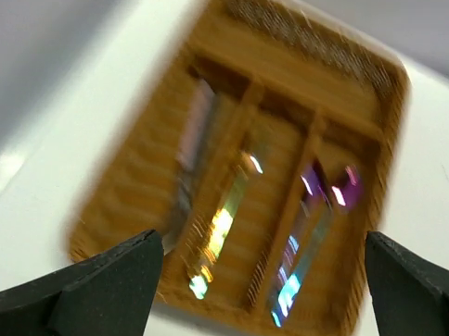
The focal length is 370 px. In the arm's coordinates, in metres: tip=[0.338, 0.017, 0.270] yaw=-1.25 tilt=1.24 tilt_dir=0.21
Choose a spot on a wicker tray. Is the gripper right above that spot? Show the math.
Wicker tray: at (326, 97)
Where the gripper would land: (194, 291)
Error right in the picture ~ 0.153 m
Error up in the picture ~ 0.260 m
Picture right, in the arm's axes = (cos(yaw), sin(yaw)) = (cos(-1.25), sin(-1.25)) = (0.315, -0.949)
Picture up, in the arm's axes = (-sin(yaw), cos(yaw)) = (0.949, 0.315)
Move = error right * picture right + error up * picture up = 0.153 * (0.315, -0.949) + 0.260 * (0.949, 0.315) = (0.295, -0.063) m
Target = tip + move = (0.338, 0.017) + (0.295, -0.063) = (0.633, -0.046) m
Distance to move = sqrt(0.295**2 + (-0.063)**2) = 0.302 m
Lined up (within 0.02 m)? 0.302 >= 0.02, so no
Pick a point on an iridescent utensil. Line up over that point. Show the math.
Iridescent utensil: at (347, 190)
Where the gripper would land: (194, 291)
Error right in the picture ~ 0.173 m
Error up in the picture ~ 0.126 m
Picture right, in the arm's axes = (cos(yaw), sin(yaw)) = (cos(-1.25), sin(-1.25)) = (0.315, -0.949)
Picture up, in the arm's axes = (-sin(yaw), cos(yaw)) = (0.949, 0.315)
Move = error right * picture right + error up * picture up = 0.173 * (0.315, -0.949) + 0.126 * (0.949, 0.315) = (0.174, -0.124) m
Target = tip + move = (0.338, 0.017) + (0.174, -0.124) = (0.512, -0.107) m
Distance to move = sqrt(0.174**2 + (-0.124)**2) = 0.214 m
Lined up before moving (within 0.02 m)? 0.214 >= 0.02, so no
